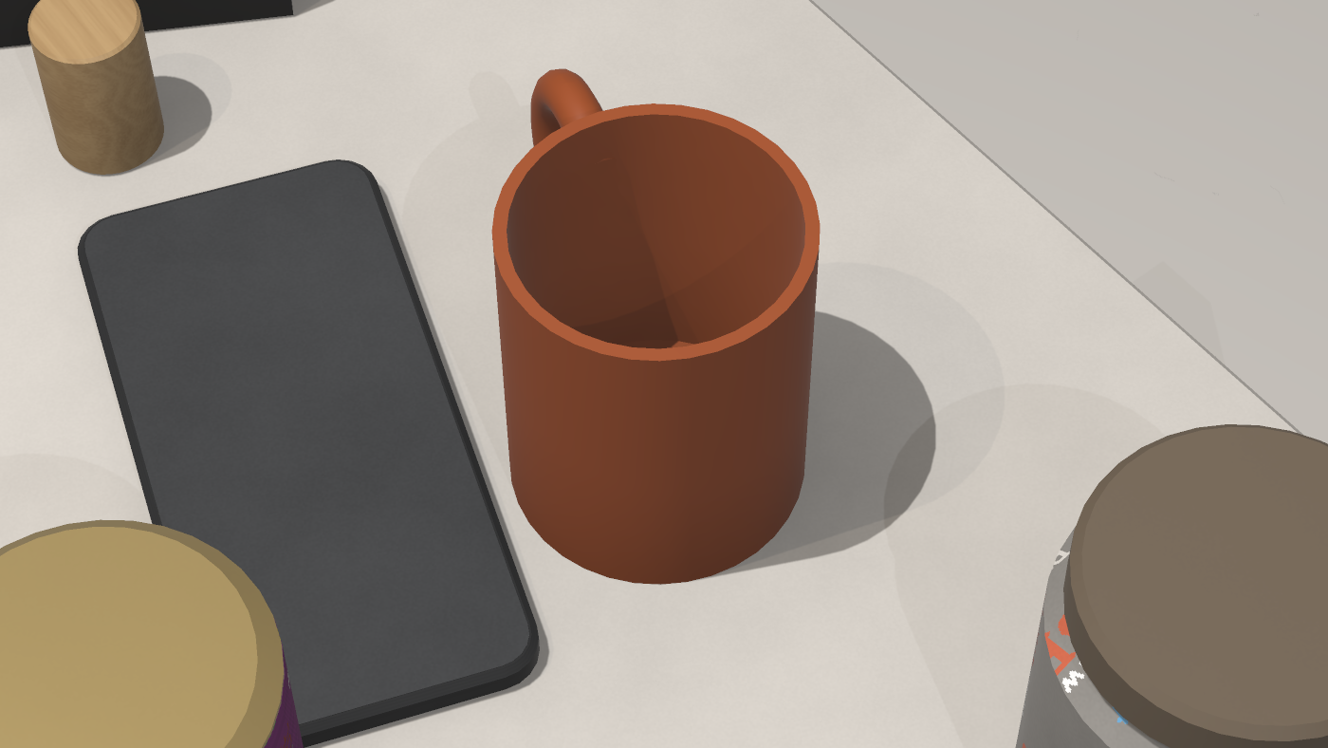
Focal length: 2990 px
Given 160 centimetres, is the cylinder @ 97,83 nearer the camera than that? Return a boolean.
True
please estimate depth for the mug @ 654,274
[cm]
67.5 centimetres.
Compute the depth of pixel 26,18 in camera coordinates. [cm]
74.6 centimetres.
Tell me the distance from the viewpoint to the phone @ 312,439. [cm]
67.4 centimetres.
